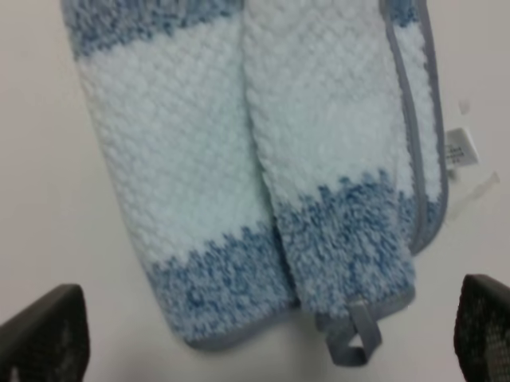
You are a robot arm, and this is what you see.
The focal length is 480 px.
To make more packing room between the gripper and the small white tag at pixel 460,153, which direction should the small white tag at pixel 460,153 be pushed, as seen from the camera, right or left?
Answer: right
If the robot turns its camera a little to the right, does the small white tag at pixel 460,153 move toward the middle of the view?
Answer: yes
